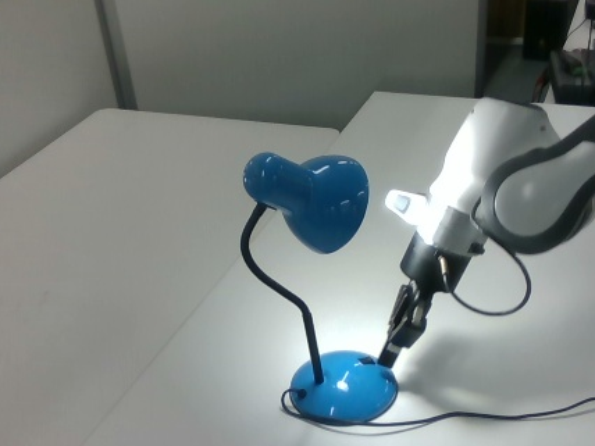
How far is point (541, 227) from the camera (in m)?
0.83
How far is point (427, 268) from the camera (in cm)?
98.3
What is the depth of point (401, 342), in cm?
102.8
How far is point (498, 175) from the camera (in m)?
0.85
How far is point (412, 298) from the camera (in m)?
1.01
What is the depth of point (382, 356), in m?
1.06
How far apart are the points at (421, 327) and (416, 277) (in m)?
0.06
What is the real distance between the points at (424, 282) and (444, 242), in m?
0.06
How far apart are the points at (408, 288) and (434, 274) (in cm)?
6.6
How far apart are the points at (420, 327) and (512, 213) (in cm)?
20.4
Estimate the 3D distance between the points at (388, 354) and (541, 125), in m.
0.33
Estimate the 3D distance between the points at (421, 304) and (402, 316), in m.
0.04
